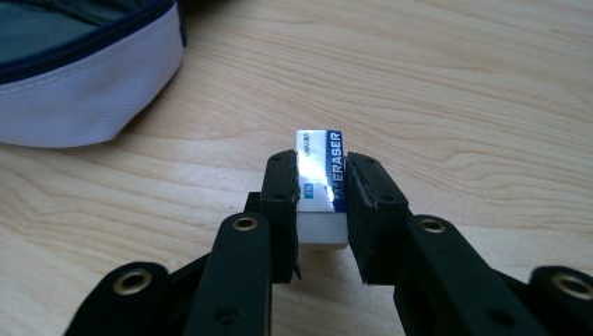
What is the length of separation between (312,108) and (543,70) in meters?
0.15

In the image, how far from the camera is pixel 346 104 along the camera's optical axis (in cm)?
16.1

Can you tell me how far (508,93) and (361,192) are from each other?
0.477 ft

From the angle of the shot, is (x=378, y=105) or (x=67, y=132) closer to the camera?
(x=67, y=132)

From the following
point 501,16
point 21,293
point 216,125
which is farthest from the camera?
point 501,16

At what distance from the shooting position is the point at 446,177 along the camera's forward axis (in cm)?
13.9

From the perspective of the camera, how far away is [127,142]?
0.465ft

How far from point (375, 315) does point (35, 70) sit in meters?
0.14

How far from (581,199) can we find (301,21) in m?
0.18

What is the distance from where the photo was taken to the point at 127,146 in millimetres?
140

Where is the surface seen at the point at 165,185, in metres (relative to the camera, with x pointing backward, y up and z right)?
(-0.131, -0.008, -0.056)

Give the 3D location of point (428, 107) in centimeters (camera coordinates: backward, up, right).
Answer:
(-16.3, 3.2, 7.1)

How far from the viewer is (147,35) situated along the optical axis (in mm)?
129

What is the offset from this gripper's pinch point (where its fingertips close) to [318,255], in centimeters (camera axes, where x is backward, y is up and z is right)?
(-0.5, -2.7, 0.0)

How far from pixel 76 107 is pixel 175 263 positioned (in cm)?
6.9

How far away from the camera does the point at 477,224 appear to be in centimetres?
12.8

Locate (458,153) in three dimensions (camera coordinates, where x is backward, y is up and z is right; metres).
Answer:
(-0.147, 0.007, 0.079)

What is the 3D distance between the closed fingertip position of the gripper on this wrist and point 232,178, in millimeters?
42

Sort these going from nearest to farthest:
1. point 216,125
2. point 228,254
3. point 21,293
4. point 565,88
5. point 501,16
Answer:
point 228,254
point 21,293
point 216,125
point 565,88
point 501,16

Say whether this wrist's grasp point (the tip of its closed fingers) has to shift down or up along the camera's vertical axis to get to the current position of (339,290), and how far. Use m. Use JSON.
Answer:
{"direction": "down", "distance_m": 0.038}

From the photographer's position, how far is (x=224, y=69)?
17.1 centimetres

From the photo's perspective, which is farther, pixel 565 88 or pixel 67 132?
pixel 565 88

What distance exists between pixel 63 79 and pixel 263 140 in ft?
0.26

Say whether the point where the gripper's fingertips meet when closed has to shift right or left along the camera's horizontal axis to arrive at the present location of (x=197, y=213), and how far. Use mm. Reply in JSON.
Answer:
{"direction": "left", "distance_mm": 49}

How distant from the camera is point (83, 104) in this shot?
11.4cm

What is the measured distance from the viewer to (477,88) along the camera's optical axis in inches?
6.77
